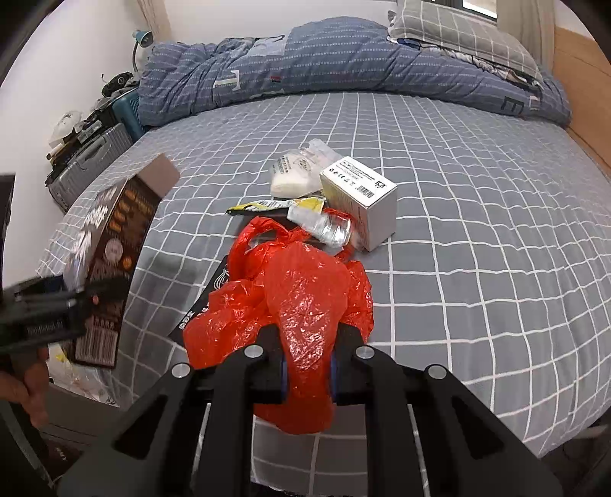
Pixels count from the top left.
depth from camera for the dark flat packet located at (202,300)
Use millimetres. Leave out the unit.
220

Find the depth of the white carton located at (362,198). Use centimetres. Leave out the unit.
19.2

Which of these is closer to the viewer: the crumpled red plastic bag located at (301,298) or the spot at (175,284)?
crumpled red plastic bag located at (301,298)

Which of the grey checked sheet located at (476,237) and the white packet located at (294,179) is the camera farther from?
white packet

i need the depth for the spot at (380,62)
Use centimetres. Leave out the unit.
56.1

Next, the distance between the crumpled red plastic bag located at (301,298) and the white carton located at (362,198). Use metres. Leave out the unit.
0.123

